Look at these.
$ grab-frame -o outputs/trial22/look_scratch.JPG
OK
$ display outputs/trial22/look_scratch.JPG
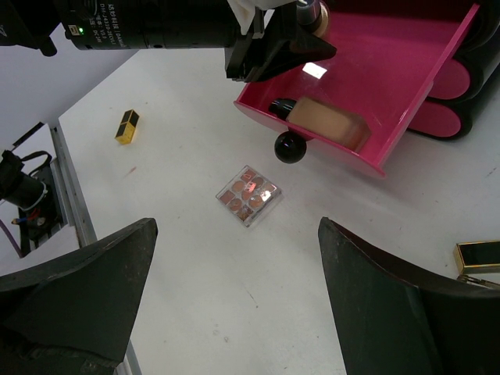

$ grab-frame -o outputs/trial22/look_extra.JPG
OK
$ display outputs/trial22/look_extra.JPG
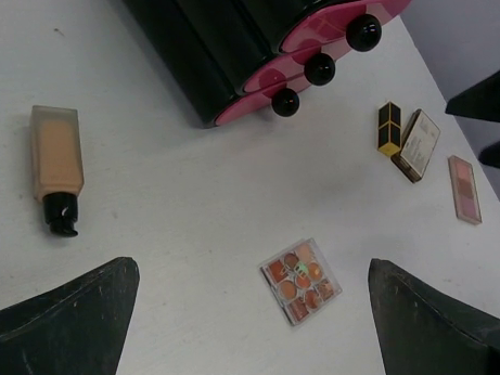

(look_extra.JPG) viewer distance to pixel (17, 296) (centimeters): 30
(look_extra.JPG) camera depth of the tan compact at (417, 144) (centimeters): 61
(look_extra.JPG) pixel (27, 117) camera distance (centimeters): 35
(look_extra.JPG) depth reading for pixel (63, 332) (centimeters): 10
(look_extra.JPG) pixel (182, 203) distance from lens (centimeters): 39
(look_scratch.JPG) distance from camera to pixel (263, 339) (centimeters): 32
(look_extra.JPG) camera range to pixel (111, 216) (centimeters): 35
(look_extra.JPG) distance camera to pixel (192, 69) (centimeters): 40
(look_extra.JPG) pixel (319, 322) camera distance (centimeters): 42
